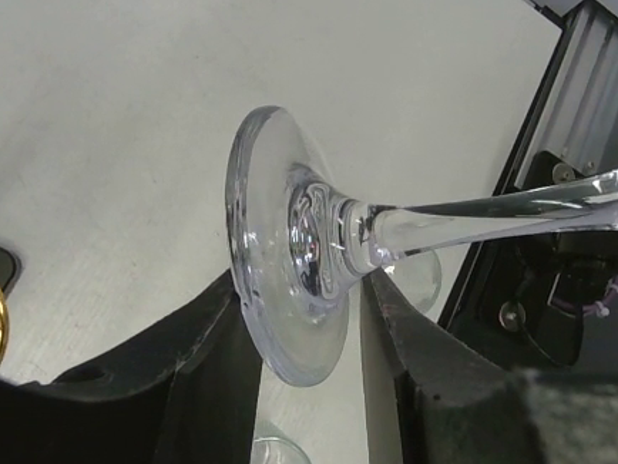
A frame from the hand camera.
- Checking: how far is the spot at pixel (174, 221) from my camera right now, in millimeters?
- 475 mm, roughly.
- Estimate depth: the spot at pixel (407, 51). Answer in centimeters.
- Close to 55.8 cm.
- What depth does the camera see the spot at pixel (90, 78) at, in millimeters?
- About 468 mm from the camera.
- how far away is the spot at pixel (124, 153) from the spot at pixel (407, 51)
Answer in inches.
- Roughly 11.6 in.
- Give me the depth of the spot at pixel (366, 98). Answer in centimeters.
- It's about 53.9 cm away.
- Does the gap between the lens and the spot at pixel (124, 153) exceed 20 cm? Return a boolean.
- true
